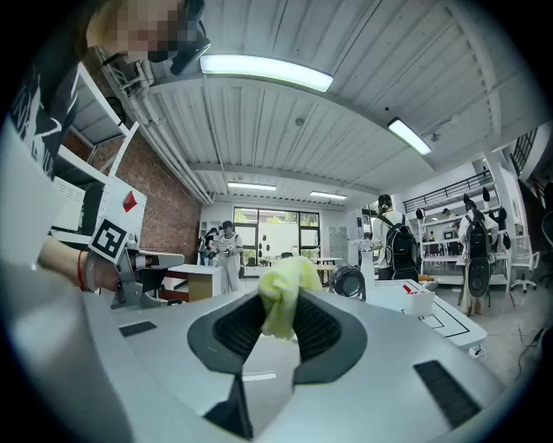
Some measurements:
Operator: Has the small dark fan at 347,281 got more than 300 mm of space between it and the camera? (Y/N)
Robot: Y
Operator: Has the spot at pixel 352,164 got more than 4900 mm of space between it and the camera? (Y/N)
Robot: N
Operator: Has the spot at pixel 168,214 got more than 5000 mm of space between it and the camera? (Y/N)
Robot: N
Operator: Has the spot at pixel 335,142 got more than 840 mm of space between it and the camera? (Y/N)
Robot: Y
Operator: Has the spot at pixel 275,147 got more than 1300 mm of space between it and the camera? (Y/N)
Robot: Y
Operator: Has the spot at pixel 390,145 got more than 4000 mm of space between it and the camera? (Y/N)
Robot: N
